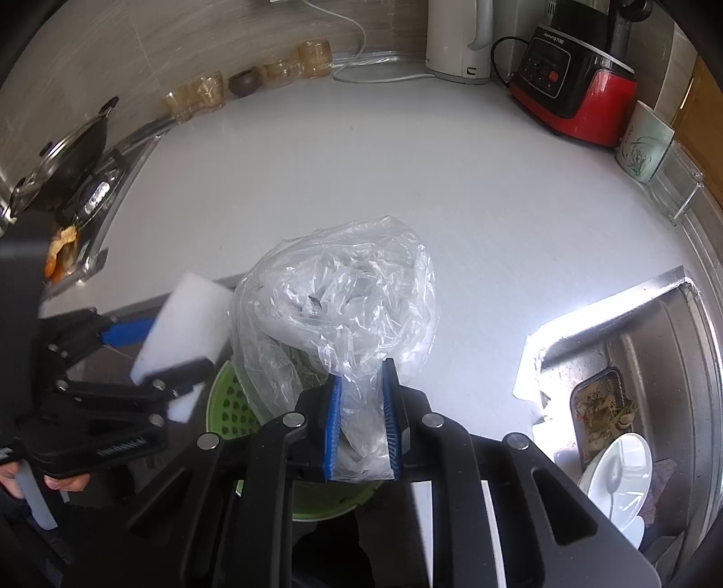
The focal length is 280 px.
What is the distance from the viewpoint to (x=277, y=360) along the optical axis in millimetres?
128

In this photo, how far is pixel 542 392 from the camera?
0.552 feet

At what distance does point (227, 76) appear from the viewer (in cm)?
46.3

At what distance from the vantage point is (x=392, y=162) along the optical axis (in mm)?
294

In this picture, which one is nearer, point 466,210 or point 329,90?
point 466,210

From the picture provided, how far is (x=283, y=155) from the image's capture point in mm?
324

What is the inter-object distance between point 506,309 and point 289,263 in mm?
168

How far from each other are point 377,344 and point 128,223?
0.451m

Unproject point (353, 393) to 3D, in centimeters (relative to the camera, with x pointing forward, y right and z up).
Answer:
(11.1, -0.3, -4.0)

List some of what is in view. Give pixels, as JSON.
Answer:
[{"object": "sink", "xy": [655, 344]}]

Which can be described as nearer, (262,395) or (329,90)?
(262,395)

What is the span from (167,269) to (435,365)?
0.946 ft

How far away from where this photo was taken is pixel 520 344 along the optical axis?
0.614 feet

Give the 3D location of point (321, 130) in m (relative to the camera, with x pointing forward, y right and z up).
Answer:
(0.346, -0.055, 0.239)

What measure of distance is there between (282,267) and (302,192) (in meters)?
0.183

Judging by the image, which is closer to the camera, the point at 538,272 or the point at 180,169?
the point at 538,272

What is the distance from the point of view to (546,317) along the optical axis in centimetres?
19.4

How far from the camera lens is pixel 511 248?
22.7cm
